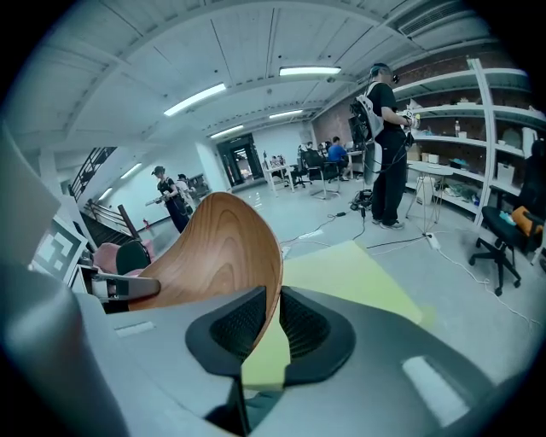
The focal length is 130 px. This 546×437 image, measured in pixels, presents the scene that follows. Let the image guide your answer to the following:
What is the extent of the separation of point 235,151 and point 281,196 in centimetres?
331.1

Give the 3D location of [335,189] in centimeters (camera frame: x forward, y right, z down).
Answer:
(271.1, 139.9, -74.1)

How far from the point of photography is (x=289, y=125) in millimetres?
4555

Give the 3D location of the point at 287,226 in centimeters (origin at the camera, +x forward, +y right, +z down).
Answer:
(184.4, 19.1, 5.8)

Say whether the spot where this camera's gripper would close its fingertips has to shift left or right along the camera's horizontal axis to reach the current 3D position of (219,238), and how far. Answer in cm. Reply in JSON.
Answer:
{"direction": "left", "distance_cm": 7.8}

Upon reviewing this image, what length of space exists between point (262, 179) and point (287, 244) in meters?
4.315

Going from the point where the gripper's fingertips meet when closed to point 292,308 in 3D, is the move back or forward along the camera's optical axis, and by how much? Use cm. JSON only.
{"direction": "back", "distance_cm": 2.0}

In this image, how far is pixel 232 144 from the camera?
473.4cm

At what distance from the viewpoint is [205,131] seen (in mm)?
3725

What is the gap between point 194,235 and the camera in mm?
219

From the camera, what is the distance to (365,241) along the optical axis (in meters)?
1.132

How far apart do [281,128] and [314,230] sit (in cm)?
496.7

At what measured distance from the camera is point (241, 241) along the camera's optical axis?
179mm

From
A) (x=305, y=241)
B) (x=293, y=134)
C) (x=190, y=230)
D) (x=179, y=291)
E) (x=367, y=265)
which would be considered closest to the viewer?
(x=179, y=291)

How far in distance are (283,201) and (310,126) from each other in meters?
4.208

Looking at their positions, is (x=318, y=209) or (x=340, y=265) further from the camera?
(x=318, y=209)

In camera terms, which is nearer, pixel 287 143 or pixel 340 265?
pixel 340 265

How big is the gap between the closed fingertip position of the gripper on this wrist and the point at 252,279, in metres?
0.053

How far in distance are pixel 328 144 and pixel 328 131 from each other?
1.529 metres

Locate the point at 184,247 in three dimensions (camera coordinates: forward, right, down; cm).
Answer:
(21.0, -16.5, 4.7)

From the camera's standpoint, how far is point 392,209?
1.075m

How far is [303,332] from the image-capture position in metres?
0.077

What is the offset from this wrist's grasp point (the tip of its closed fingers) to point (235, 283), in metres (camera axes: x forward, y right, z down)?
(0.056, -0.046, 0.030)

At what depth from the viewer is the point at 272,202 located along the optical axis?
3.026m

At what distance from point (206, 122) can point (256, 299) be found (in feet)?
16.467

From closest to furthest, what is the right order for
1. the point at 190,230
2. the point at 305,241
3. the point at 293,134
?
the point at 190,230, the point at 305,241, the point at 293,134

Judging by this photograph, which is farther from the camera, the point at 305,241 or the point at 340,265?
the point at 305,241
